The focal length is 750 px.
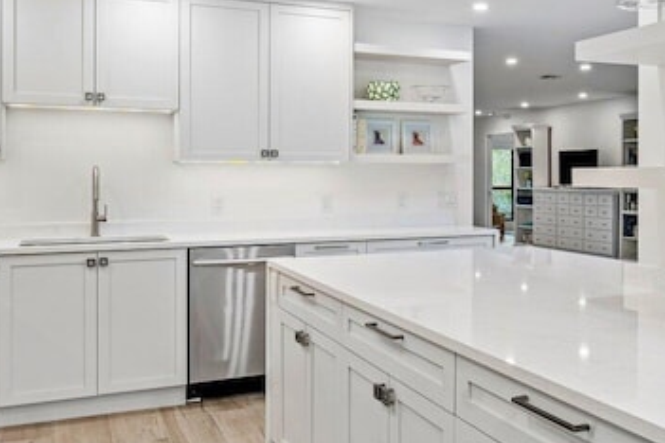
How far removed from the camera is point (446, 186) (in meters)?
5.49

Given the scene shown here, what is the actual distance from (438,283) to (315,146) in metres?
2.52

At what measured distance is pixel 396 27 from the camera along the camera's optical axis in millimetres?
5250

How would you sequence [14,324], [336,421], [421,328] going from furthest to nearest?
1. [14,324]
2. [336,421]
3. [421,328]

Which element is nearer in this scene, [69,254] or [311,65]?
[69,254]

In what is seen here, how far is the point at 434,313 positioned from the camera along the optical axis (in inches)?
75.7

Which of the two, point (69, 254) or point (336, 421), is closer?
point (336, 421)

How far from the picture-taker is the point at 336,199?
17.1 ft

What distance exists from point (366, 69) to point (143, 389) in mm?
2518

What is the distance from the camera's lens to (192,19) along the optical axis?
4.51 metres

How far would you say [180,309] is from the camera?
4255 mm

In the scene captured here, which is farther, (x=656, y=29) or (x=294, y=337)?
(x=294, y=337)

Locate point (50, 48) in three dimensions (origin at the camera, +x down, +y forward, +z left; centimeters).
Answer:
(-94, 424, 151)

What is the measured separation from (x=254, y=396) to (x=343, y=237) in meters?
1.03

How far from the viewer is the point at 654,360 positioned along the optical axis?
4.60 ft

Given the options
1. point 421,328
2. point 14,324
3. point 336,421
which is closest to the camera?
point 421,328

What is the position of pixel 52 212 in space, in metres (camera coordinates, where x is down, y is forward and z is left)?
(-0.06, 4.56, 1.59)

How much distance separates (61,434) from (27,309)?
64 centimetres

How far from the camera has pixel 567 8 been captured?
4758 mm

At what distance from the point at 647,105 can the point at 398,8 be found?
283cm

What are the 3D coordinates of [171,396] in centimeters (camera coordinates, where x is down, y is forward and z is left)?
(96, 432, 87)

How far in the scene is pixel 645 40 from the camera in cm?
192

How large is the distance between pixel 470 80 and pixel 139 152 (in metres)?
2.30
